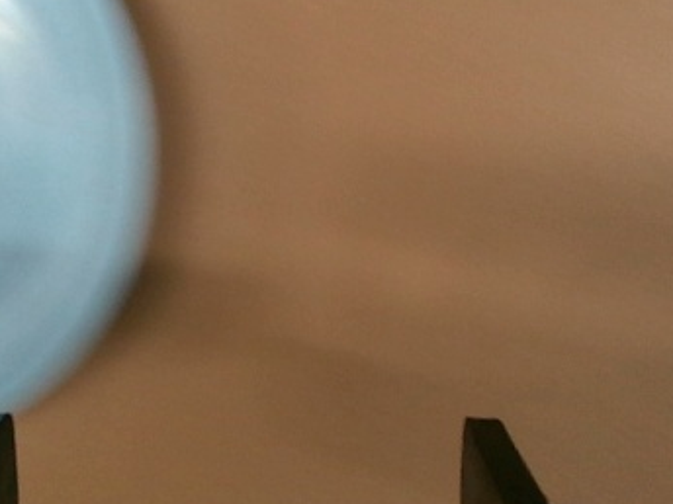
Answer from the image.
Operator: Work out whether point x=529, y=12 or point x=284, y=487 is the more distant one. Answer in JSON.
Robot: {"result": "point x=284, y=487"}
